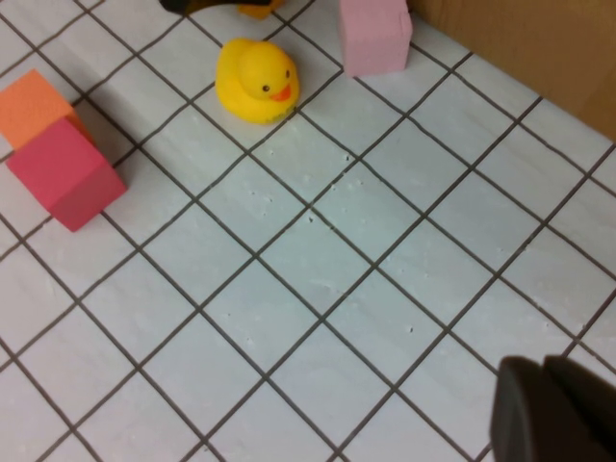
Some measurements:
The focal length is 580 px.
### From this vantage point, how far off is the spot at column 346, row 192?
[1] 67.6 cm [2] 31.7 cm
2

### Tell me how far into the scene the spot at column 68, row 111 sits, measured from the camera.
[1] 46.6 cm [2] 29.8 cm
2

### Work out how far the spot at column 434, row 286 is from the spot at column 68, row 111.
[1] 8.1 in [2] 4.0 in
1

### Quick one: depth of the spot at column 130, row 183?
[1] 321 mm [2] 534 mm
1

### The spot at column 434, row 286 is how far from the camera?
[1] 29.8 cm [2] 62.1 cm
1

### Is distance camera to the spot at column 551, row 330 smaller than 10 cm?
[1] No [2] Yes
1

